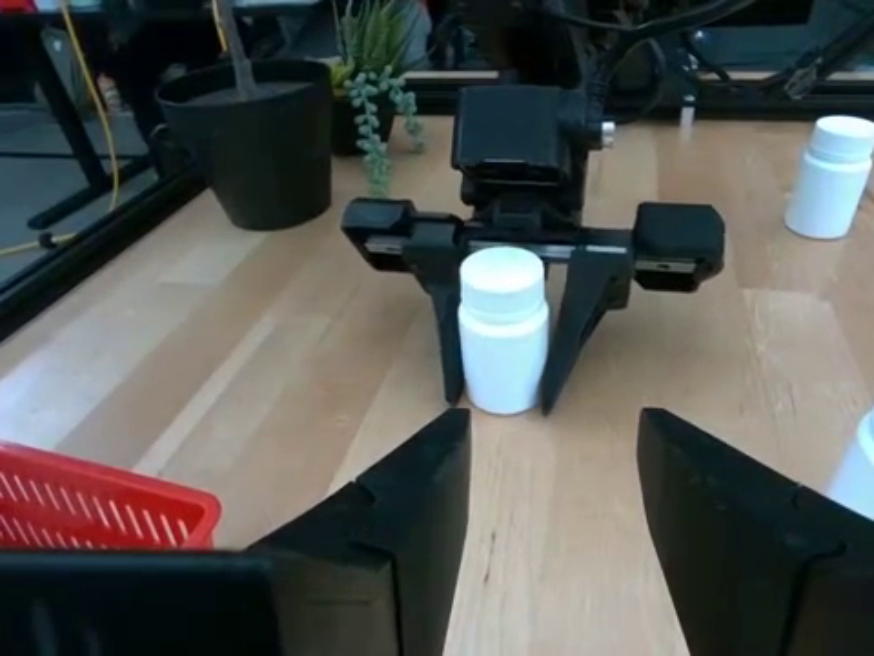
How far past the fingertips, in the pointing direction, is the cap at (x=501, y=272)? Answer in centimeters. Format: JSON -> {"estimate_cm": 14.0}
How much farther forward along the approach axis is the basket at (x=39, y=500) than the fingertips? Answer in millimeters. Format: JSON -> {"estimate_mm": 70}
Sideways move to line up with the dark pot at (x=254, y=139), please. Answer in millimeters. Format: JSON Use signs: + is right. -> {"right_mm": -161}
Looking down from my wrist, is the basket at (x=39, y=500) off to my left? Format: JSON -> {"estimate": true}
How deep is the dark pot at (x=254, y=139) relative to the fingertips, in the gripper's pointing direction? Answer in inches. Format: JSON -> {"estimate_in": 12.0}
